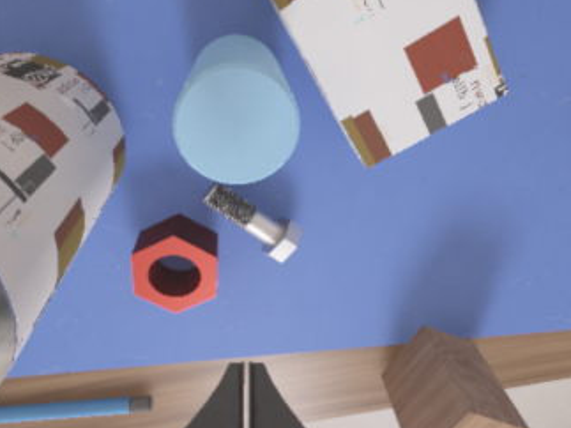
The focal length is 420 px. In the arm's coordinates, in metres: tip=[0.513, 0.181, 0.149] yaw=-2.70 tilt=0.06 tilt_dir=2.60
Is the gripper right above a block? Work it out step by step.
Block: pixel (451, 405)
Going straight down, the gripper lands at: (242, 215)
Offset right in the image ≈ 0.100 m
Offset up in the image ≈ -0.088 m
Image right, in the arm's axes = (cos(yaw), sin(yaw)) = (cos(-2.70), sin(-2.70)) = (-0.904, -0.427)
Image up, in the arm's axes = (-sin(yaw), cos(yaw)) = (0.427, -0.904)
Move = offset right · image right + offset up · image up = 0.100 · (-0.904, -0.427) + (-0.088) · (0.427, -0.904) = (-0.128, 0.037) m
Goal = tip + move = (0.513, 0.181) + (-0.128, 0.037) = (0.385, 0.218) m
Length of the move = √((-0.128)² + 0.037²) = 0.133 m
Lined up (within 0.02 m)? 0.133 ≥ 0.02, so no
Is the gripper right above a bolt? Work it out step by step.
Bolt: pixel (255, 221)
Going straight down, the gripper lands at: (242, 215)
Offset right in the image ≈ 0.006 m
Offset up in the image ≈ -0.004 m
Image right, in the arm's axes = (cos(yaw), sin(yaw)) = (cos(-2.70), sin(-2.70)) = (-0.904, -0.427)
Image up, in the arm's axes = (-sin(yaw), cos(yaw)) = (0.427, -0.904)
Move = offset right · image right + offset up · image up = 0.006 · (-0.904, -0.427) + (-0.004) · (0.427, -0.904) = (-0.007, 0.001) m
Goal = tip + move = (0.513, 0.181) + (-0.007, 0.001) = (0.506, 0.182) m
Length of the move = √((-0.007)² + 0.001²) = 0.007 m
Lined up (within 0.02 m)? 0.007 < 0.02, so yes
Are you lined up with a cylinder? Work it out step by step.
Cylinder: pixel (236, 112)
Going straight down, the gripper lands at: (242, 215)
Offset right in the image ≈ -0.003 m
Offset up in the image ≈ 0.061 m
Image right, in the arm's axes = (cos(yaw), sin(yaw)) = (cos(-2.70), sin(-2.70)) = (-0.904, -0.427)
Image up, in the arm's axes = (-sin(yaw), cos(yaw)) = (0.427, -0.904)
Move = offset right · image right + offset up · image up = -0.003 · (-0.904, -0.427) + 0.061 · (0.427, -0.904) = (0.029, -0.054) m
Goal = tip + move = (0.513, 0.181) + (0.029, -0.054) = (0.542, 0.127) m
Length of the move = √(0.029² + (-0.054)²) = 0.061 m
Lined up (within 0.02 m)? 0.061 ≥ 0.02, so no
